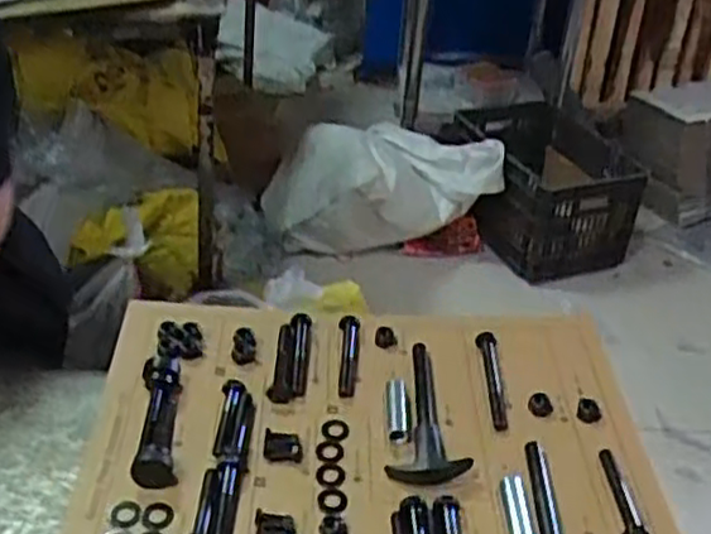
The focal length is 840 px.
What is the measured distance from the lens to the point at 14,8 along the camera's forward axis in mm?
1870

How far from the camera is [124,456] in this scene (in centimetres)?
57.8

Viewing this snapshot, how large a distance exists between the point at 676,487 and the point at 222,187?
150.9 centimetres

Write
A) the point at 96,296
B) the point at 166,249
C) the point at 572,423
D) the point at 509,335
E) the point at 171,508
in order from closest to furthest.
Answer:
the point at 171,508
the point at 572,423
the point at 509,335
the point at 96,296
the point at 166,249

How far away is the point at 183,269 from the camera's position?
2.156m

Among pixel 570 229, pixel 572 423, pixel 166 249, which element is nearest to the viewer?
pixel 572 423

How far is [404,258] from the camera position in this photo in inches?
98.06

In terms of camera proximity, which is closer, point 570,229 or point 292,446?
point 292,446

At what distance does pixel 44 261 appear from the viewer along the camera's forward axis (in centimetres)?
105.1

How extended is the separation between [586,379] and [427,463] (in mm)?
149

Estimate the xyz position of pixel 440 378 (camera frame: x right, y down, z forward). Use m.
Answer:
(0.065, 0.085, 0.642)

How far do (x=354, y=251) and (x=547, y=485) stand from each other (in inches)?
75.24

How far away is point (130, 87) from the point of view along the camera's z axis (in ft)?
8.354

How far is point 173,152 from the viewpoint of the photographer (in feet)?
8.457

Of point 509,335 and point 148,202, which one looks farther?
point 148,202

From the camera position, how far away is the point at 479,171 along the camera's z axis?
7.972ft

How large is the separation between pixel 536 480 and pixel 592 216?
195.3 centimetres

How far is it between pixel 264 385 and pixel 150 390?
0.083 metres

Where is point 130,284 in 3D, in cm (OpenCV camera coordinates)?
(-46.7, 3.7, 175.0)

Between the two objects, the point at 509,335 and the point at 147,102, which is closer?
the point at 509,335

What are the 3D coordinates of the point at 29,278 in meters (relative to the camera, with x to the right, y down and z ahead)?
(-0.383, 0.013, 0.993)

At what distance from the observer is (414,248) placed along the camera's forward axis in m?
2.498

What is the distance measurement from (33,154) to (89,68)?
13.84 inches
